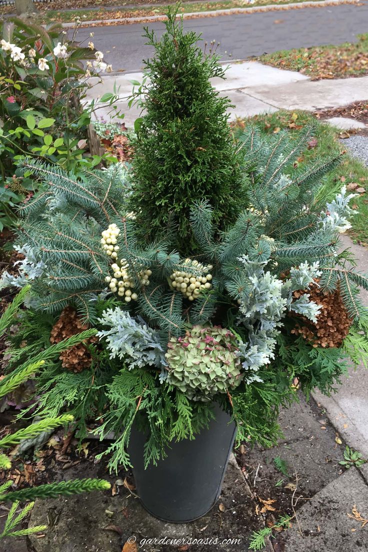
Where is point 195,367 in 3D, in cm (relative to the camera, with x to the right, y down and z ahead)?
(4, 30, 139)

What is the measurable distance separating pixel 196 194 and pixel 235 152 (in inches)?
10.0

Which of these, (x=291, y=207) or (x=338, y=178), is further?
(x=338, y=178)

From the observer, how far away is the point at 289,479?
2289 millimetres

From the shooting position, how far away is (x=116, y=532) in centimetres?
204

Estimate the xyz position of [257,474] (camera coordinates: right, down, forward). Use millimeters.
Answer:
(393, 1065, 2312)

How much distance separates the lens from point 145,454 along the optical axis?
1507 mm

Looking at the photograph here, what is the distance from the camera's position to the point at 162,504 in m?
2.03

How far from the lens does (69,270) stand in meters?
1.56

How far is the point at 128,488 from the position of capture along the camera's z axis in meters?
2.24

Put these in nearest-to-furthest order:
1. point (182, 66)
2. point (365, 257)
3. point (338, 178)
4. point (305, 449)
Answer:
1. point (182, 66)
2. point (305, 449)
3. point (365, 257)
4. point (338, 178)

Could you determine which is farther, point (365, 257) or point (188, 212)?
point (365, 257)

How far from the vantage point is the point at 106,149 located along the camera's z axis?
157 inches

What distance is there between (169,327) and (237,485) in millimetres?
1264

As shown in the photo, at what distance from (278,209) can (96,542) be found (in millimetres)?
1721

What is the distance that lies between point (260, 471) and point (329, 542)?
45 cm

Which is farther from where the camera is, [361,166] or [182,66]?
[361,166]

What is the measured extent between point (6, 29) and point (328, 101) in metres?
5.38

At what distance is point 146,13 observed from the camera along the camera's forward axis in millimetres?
15117

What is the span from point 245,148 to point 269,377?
968mm

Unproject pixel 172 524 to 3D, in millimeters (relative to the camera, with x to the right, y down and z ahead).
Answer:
(-55, 1212, 2102)

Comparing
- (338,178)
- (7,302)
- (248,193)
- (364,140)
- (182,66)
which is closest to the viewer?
(182,66)

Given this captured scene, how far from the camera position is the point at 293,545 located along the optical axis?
201cm
